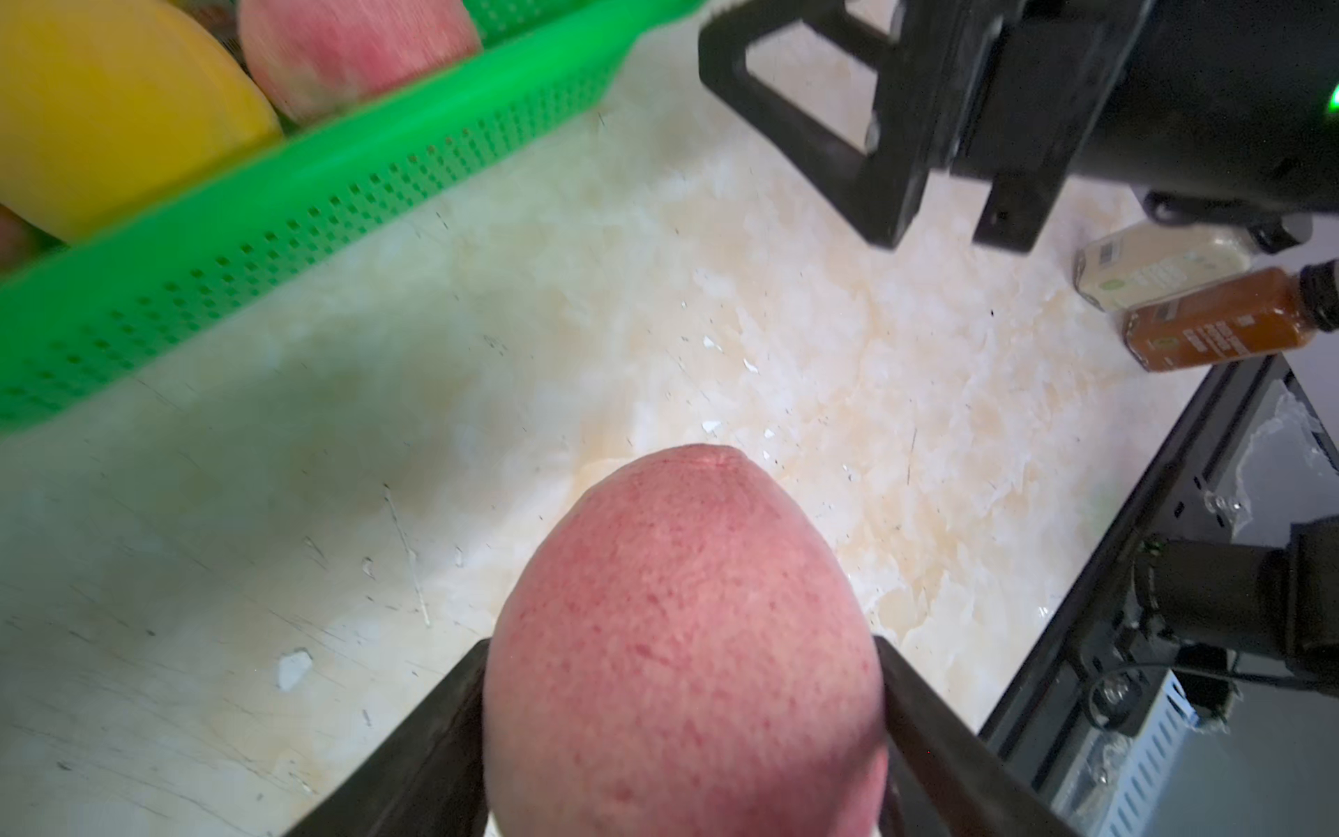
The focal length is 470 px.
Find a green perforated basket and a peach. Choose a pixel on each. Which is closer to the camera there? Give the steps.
Green perforated basket: at (123, 294), depth ≈ 10.5 cm
Peach: at (685, 684), depth ≈ 6.3 cm
Depths: 6.3 < 10.5
Closer to the camera: peach
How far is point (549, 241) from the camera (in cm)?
23.8
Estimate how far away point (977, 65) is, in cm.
9.6
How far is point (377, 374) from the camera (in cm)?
20.4
